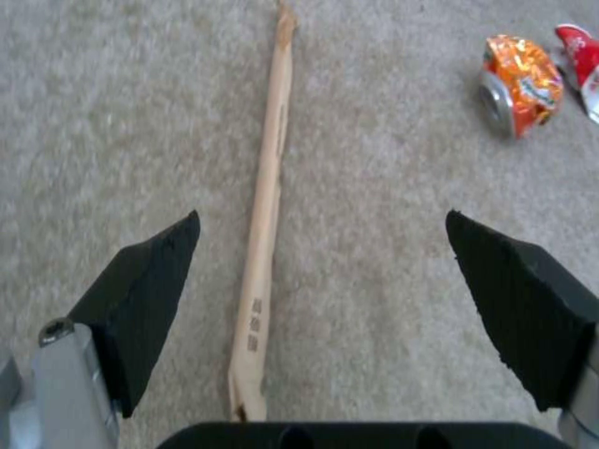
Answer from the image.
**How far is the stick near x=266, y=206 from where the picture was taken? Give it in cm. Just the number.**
18.0

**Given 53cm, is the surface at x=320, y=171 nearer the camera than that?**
yes

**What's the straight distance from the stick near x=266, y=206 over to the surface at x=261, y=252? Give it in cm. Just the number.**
2.4

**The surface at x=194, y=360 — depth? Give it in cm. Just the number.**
14.5

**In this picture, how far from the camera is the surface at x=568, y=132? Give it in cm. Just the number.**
33.7

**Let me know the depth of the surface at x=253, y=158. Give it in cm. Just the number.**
20.2

